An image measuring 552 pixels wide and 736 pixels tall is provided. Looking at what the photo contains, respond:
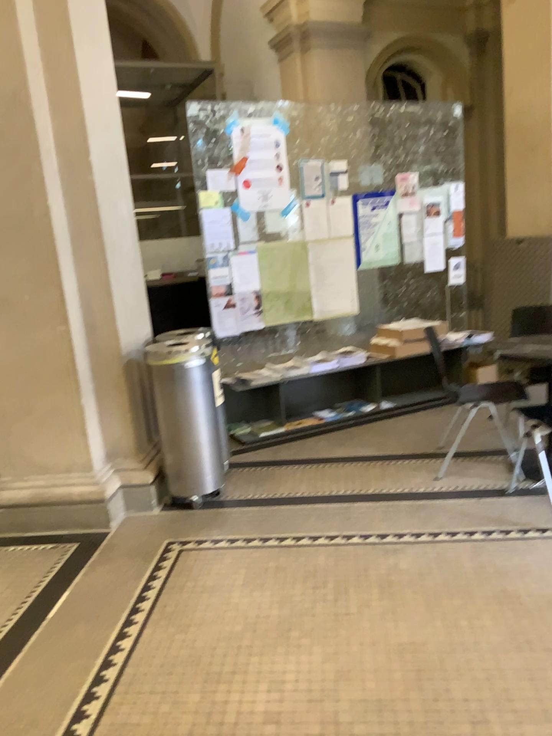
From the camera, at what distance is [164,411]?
3.28m

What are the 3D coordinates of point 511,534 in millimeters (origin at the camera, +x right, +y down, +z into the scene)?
(1066, 768, 2773)

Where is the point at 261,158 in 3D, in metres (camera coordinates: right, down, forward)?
(-0.11, -1.53, 4.49)

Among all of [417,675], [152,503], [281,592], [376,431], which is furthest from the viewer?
[376,431]

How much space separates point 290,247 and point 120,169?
5.16ft

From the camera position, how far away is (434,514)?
9.98ft

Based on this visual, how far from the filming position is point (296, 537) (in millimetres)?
2936

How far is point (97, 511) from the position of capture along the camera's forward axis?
3.24 meters

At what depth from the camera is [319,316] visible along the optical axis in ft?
16.0

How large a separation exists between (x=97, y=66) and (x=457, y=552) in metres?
3.08

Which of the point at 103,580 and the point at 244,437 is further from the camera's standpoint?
the point at 244,437

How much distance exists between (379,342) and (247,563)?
259 cm

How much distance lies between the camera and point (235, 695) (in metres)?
1.94

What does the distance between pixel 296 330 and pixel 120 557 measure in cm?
255

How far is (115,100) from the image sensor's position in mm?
3521

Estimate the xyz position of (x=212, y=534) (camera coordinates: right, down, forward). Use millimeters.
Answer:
(-319, 838, 3029)

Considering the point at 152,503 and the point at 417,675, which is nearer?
the point at 417,675

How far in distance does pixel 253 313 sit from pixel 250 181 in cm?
97

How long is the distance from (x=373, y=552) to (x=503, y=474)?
45.7 inches

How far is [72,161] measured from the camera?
314 centimetres

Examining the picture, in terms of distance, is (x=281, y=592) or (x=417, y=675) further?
(x=281, y=592)

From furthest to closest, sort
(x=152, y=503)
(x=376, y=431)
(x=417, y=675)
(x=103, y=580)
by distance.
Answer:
1. (x=376, y=431)
2. (x=152, y=503)
3. (x=103, y=580)
4. (x=417, y=675)

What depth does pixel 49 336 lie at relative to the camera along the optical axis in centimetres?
316
